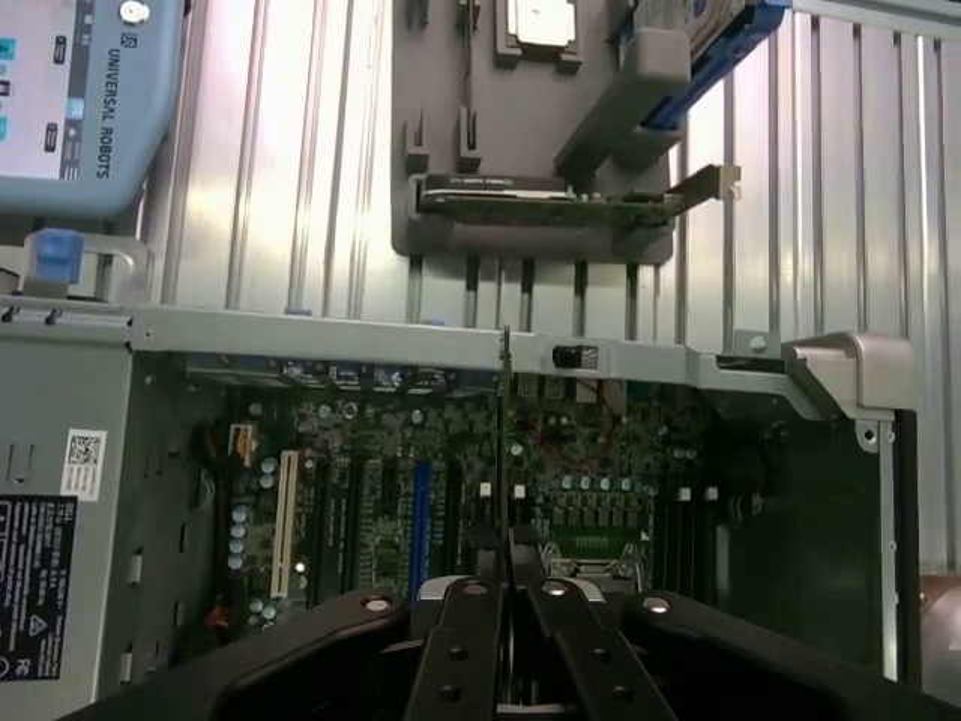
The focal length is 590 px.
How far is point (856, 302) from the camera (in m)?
0.47
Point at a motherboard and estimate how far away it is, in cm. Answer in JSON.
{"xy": [362, 466], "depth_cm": 36.9}
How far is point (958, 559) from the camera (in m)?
0.46
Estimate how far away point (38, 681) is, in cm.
20.5
